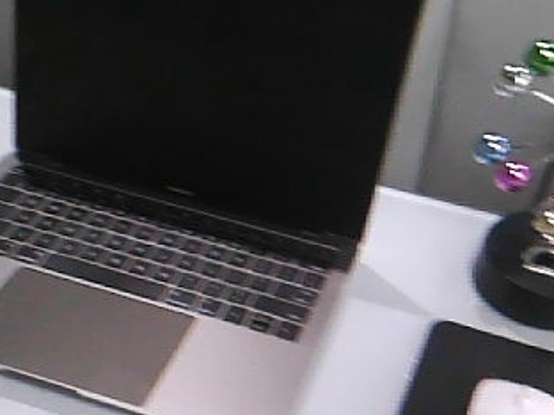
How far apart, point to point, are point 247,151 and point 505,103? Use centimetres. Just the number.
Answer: 32
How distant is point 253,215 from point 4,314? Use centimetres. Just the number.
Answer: 20
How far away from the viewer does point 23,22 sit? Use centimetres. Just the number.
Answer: 67
